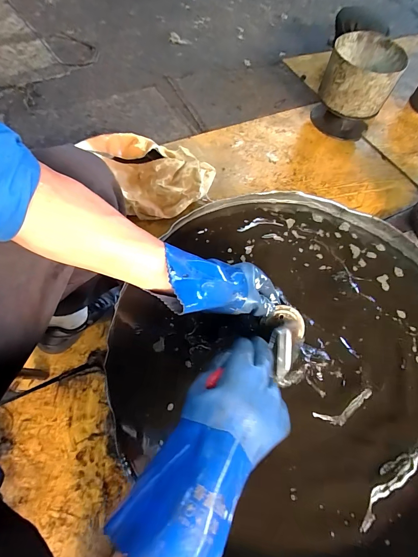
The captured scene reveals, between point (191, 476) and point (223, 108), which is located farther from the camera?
point (223, 108)

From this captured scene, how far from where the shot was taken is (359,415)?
0.435m

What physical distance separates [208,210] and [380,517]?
49.6 centimetres

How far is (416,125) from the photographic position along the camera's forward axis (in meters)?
1.337

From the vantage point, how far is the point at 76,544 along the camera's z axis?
25.53 inches

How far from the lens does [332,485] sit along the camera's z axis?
0.396m

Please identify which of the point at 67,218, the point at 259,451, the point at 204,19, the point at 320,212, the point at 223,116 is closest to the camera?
the point at 259,451

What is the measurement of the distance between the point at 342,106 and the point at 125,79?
897mm

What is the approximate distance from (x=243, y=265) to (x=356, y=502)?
1.067ft

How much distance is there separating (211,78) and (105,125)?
0.575 meters

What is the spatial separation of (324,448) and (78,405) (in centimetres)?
58.4

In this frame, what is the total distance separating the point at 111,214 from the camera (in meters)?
0.364

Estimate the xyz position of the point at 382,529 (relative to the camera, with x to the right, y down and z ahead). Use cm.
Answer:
(20.7, 29.8, 38.1)

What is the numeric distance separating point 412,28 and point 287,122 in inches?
56.28

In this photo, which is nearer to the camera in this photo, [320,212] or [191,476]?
[191,476]

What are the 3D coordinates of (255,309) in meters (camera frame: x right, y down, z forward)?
(0.065, 0.042, 0.435)

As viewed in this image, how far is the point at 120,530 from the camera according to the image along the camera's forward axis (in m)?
0.258

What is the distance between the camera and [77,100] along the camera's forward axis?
119.7 centimetres

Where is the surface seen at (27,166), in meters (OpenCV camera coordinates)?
(-0.181, -0.112, 0.303)

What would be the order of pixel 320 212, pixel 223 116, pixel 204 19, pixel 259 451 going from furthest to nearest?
pixel 204 19 → pixel 223 116 → pixel 320 212 → pixel 259 451

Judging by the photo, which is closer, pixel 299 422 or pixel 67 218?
pixel 67 218

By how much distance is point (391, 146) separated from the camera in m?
1.300

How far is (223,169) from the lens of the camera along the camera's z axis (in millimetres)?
1164
